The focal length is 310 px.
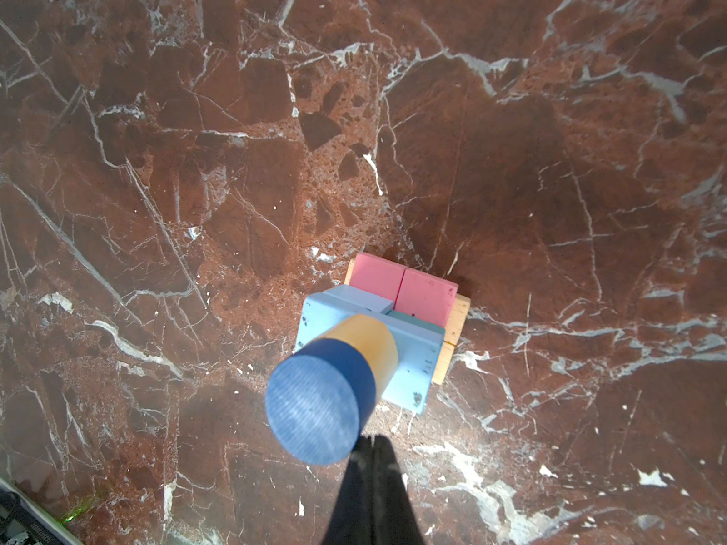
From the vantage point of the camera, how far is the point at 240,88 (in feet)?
0.73

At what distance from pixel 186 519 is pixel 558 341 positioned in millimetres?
335

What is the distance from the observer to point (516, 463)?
182mm

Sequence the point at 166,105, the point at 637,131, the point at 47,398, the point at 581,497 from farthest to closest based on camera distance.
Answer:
the point at 47,398 > the point at 166,105 > the point at 581,497 > the point at 637,131

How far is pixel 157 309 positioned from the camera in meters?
0.27

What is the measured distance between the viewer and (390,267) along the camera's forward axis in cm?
16.9

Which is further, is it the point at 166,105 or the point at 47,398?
the point at 47,398

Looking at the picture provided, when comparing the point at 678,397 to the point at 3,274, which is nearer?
the point at 678,397

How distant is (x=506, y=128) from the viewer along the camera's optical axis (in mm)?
170

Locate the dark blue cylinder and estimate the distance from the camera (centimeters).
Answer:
[314,410], 8.4 centimeters

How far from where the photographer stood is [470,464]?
7.51 inches

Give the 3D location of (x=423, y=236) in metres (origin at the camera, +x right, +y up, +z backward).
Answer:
(0.037, 0.021, -0.189)

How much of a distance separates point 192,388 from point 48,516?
0.28 metres

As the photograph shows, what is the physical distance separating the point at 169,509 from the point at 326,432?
30.8cm

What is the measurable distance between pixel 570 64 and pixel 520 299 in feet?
0.39

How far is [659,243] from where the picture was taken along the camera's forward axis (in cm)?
15.2

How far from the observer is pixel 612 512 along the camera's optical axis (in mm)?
167

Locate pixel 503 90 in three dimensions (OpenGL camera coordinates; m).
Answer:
(0.077, 0.094, -0.169)
